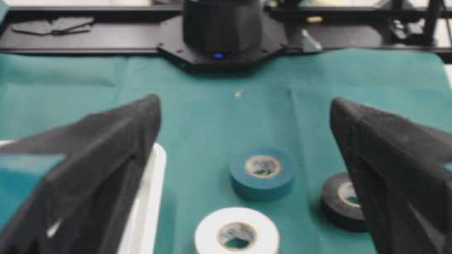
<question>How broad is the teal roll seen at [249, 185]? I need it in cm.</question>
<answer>7 cm, roughly.</answer>
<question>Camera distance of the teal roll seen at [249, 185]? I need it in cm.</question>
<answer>54 cm, roughly.</answer>
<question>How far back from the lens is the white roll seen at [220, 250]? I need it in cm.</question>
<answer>That's 47 cm.</answer>
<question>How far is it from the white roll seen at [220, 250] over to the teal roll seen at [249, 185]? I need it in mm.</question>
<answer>I get 91 mm.</answer>
